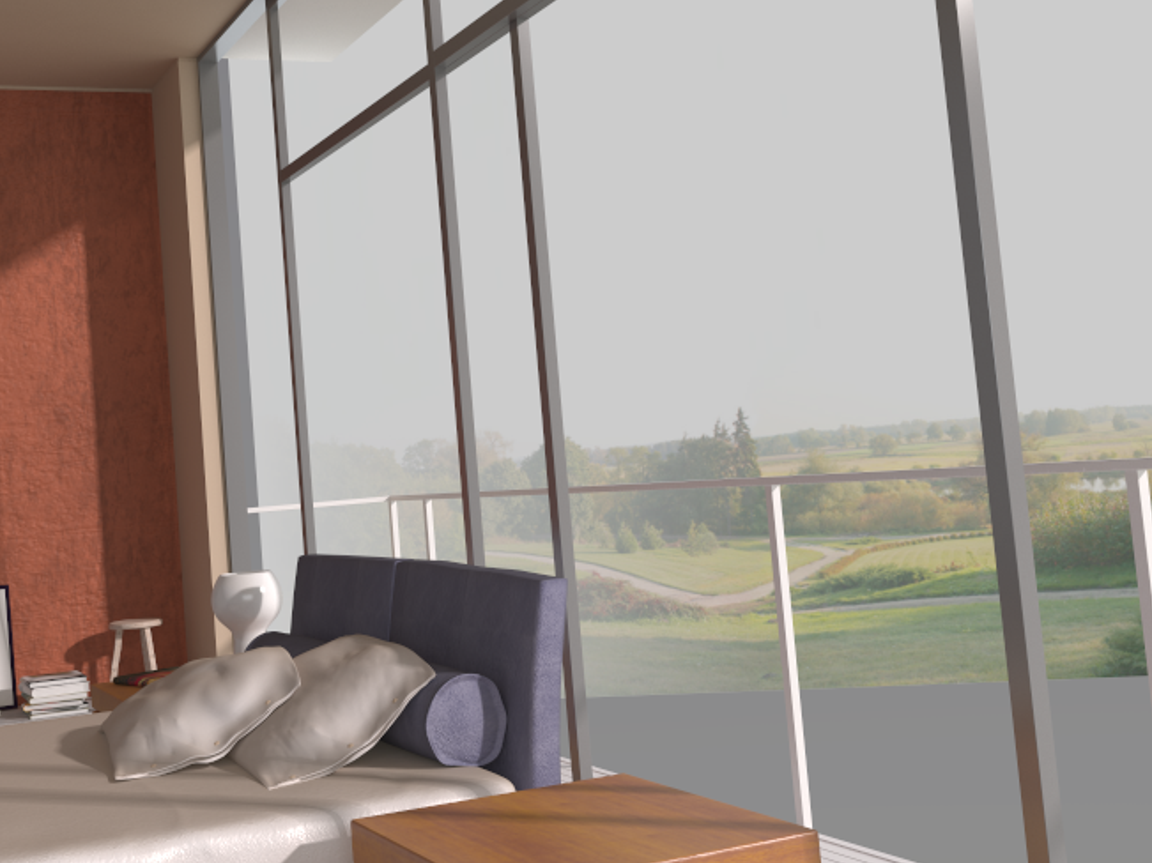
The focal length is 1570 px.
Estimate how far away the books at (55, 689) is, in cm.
685.6
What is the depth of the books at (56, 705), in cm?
683.3
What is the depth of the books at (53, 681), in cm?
686.5
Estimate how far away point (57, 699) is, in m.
6.841
